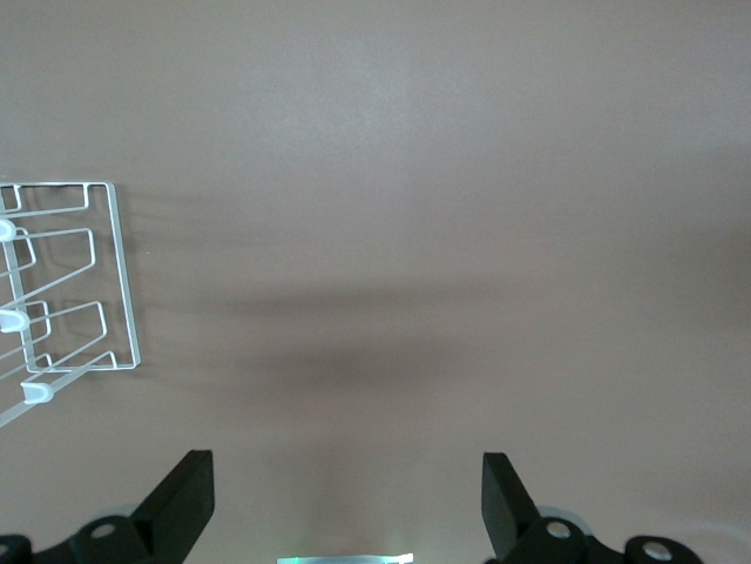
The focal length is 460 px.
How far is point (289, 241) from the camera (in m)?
0.541
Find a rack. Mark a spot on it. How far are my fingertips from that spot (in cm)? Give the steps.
Where the fingertips would meet: at (350, 459), depth ≈ 16.4 cm
Rack: at (70, 289), depth ≈ 54.3 cm
Forward = object depth − fingertip depth = 54.3 − 16.4 = 37.9 cm
Right of the fingertips ≈ -36.1 cm
Down from the fingertips ≈ -5.9 cm
Distance = √(forward² + right² + down²) = √(37.9² + (-36.1)² + (-5.9)²) = 52.7 cm
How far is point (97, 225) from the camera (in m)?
0.528
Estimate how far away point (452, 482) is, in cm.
62.1
